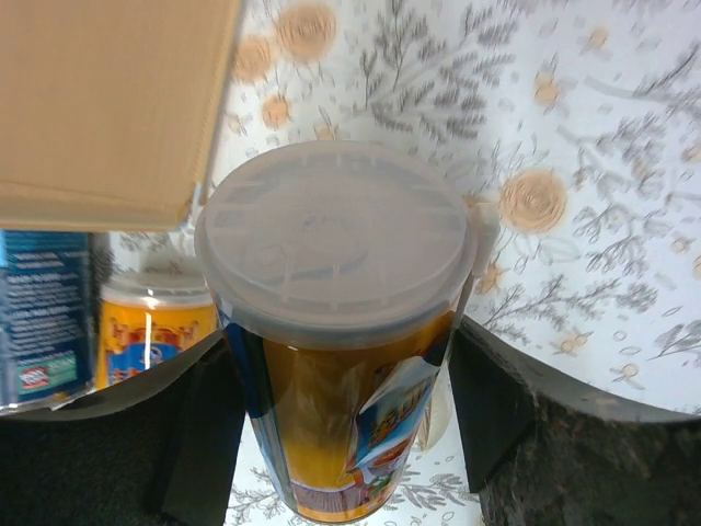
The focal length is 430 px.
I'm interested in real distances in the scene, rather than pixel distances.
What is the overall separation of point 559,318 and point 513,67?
15.8 cm

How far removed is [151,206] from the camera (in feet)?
0.77

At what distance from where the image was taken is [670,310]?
0.26 m

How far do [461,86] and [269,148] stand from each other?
0.13 meters

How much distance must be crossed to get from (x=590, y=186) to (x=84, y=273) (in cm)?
32.7

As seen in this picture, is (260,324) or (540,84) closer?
(260,324)

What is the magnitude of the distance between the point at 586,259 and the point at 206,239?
0.800 feet

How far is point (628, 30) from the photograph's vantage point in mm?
251

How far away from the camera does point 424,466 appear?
28.6 centimetres

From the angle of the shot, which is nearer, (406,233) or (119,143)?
(406,233)

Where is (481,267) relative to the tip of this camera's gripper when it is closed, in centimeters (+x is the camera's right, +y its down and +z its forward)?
(7.9, -1.9, 11.6)

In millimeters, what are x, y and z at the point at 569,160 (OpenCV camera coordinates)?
(131, -66, 260)

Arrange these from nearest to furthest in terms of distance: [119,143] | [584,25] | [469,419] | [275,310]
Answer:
1. [275,310]
2. [469,419]
3. [119,143]
4. [584,25]

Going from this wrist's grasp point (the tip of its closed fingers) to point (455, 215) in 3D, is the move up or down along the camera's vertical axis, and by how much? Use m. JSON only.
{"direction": "up", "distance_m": 0.031}

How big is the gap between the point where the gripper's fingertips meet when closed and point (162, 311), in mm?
139

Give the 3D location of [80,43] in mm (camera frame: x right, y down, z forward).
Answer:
(-108, -89, 167)

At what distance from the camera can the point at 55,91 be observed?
0.16 meters

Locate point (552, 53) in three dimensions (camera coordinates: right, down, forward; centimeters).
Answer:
(12.0, -13.0, 25.7)

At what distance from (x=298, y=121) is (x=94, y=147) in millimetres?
130

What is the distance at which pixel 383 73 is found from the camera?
27.2 cm

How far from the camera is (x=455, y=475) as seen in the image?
0.929 feet

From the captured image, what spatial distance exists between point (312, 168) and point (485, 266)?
0.18 m

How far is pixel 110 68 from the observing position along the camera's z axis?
0.605 feet

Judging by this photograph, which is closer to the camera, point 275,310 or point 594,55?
point 275,310

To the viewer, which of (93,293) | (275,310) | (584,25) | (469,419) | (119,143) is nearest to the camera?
(275,310)

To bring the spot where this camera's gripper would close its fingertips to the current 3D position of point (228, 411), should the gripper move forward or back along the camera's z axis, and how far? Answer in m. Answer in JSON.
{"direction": "back", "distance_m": 0.038}

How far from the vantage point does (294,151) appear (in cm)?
11.7
